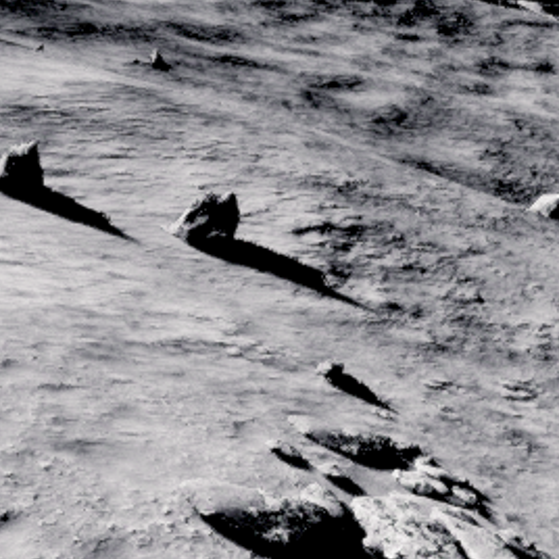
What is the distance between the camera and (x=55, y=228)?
24994mm

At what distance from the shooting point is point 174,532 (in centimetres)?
723

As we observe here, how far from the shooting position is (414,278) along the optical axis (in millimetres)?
32959

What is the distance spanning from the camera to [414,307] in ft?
95.1

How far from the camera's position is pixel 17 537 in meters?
6.02

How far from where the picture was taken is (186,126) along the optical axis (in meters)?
52.1

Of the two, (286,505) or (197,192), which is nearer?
(286,505)

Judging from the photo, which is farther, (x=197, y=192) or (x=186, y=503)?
(x=197, y=192)

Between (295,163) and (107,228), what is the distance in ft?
80.2

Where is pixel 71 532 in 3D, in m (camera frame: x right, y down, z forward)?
(-2.16, 2.66, 6.45)

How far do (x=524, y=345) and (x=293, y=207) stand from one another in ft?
48.9

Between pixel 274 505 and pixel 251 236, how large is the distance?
24.3m

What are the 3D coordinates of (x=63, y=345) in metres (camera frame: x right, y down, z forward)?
(-4.24, 1.26, 12.60)

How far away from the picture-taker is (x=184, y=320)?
59.6 feet

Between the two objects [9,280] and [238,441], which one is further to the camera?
[9,280]

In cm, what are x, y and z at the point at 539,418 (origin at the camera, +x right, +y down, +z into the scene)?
(710, 411, 2063)

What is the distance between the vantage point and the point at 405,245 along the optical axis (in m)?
38.0

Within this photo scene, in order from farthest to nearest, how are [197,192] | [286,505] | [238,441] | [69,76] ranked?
[69,76], [197,192], [238,441], [286,505]

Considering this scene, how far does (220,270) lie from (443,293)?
36.4 feet

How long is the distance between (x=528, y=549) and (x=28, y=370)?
321 inches

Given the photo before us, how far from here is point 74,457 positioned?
26.7 feet

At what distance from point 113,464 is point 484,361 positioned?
18.7m

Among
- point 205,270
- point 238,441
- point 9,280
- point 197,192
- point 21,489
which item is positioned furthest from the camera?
point 197,192
